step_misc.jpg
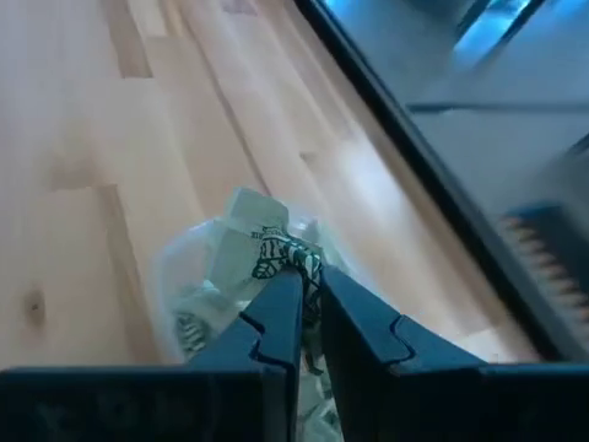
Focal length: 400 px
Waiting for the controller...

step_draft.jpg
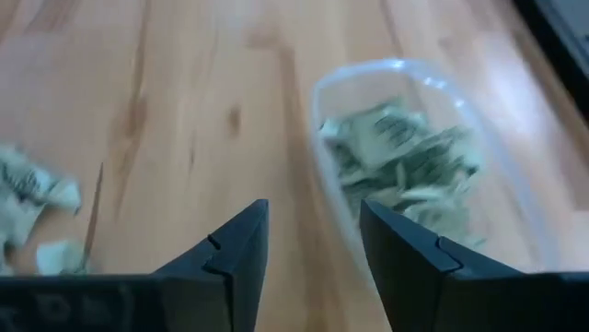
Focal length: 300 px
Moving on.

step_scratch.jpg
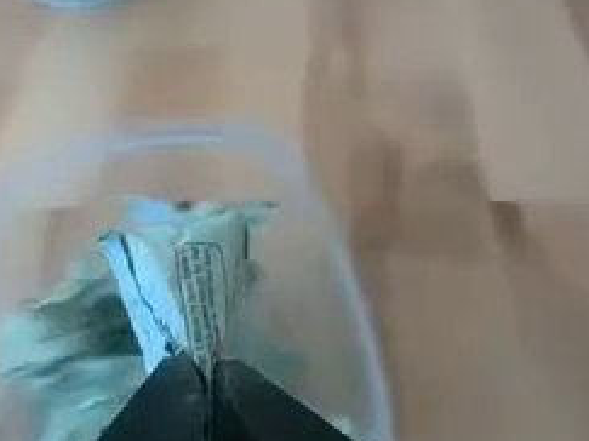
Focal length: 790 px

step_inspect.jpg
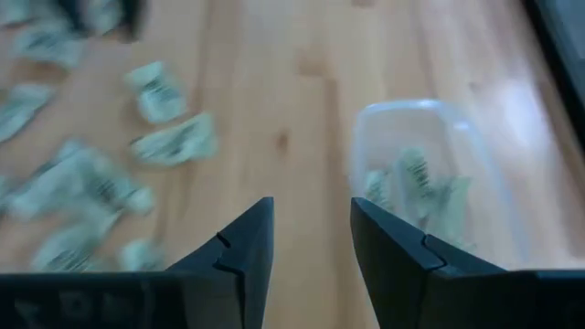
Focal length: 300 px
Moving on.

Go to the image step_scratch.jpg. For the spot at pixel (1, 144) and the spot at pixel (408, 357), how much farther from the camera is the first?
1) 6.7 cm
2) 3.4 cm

1)

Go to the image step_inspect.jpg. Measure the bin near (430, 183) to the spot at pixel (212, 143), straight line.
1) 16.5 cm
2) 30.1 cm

1)

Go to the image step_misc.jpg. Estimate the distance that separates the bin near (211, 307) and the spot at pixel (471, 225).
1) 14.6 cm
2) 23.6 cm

2)

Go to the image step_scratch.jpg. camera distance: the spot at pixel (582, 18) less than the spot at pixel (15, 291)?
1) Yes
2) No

2)

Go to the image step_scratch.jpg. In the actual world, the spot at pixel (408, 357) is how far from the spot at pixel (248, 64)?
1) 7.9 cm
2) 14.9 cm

2)

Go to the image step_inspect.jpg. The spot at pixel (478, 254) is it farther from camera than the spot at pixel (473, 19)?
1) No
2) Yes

1)

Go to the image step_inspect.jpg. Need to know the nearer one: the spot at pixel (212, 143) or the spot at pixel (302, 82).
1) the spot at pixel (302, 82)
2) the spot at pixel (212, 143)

2)

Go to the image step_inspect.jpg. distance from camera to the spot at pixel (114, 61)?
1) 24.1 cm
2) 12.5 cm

1)

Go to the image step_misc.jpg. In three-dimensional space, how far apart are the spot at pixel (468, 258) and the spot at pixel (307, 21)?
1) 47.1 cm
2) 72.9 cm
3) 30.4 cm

3)

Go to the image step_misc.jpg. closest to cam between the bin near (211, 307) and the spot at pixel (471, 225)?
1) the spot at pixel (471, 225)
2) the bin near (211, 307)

2)

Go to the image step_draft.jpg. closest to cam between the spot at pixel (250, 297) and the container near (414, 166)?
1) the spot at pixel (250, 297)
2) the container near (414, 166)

1)

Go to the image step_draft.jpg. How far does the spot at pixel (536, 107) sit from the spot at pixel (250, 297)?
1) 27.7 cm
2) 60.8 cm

1)

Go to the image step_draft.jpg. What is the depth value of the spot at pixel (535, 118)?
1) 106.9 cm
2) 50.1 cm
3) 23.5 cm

3)

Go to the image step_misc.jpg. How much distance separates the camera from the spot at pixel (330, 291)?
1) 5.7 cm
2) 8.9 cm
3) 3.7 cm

2)

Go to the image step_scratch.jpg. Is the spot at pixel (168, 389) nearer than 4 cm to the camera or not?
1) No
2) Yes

1)

